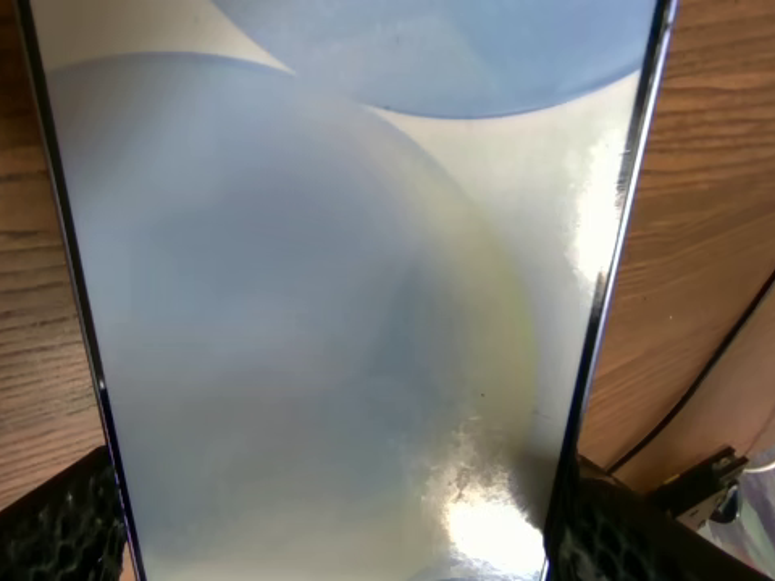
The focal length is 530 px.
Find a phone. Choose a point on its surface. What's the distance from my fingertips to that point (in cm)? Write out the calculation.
Where the fingertips would meet: at (343, 477), depth ≈ 9.5 cm
Phone: at (344, 163), depth ≈ 6.4 cm
Forward = object depth − fingertip depth = 6.4 − 9.5 = -3.1 cm
Right of the fingertips ≈ 0.1 cm
Down from the fingertips ≈ -4.9 cm
Total distance = √(forward² + right² + down²) = √((-3.1)² + 0.1² + (-4.9)²) = 5.8 cm
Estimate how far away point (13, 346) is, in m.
0.140
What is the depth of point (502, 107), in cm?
6.3
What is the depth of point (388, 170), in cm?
6.5
